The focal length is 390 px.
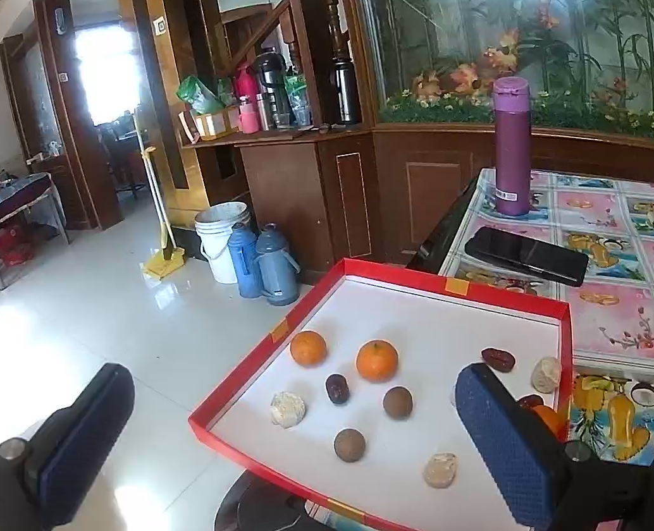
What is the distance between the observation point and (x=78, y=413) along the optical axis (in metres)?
0.07

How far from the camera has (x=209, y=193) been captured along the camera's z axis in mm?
2112

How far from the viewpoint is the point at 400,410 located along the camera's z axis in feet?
0.90

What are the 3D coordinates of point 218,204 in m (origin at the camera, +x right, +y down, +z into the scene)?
(-0.626, -0.353, 2.173)

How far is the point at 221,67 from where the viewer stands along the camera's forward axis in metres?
1.99

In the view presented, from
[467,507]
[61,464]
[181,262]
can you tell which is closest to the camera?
[61,464]

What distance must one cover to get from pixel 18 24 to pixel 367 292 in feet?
16.06

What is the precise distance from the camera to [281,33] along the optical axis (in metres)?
1.74

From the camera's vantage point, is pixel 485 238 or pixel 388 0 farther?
pixel 388 0

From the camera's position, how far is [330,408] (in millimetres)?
300

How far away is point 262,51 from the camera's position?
1882 mm

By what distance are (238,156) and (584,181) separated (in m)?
1.92

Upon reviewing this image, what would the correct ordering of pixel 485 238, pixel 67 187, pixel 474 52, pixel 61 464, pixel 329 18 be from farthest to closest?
pixel 67 187 → pixel 329 18 → pixel 474 52 → pixel 485 238 → pixel 61 464

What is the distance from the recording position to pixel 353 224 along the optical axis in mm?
1732

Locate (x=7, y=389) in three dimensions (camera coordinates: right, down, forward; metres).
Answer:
(-1.612, 0.659, 1.413)

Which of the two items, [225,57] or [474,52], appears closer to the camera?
[474,52]

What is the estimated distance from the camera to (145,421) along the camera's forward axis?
1262 millimetres

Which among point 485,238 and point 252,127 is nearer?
point 485,238

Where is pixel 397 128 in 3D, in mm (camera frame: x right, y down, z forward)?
(290, -545, 1479)

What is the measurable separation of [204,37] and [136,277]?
5.110 feet

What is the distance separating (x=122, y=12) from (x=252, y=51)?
0.88 m

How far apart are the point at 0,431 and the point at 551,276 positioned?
79.93 inches

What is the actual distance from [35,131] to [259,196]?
3723 mm
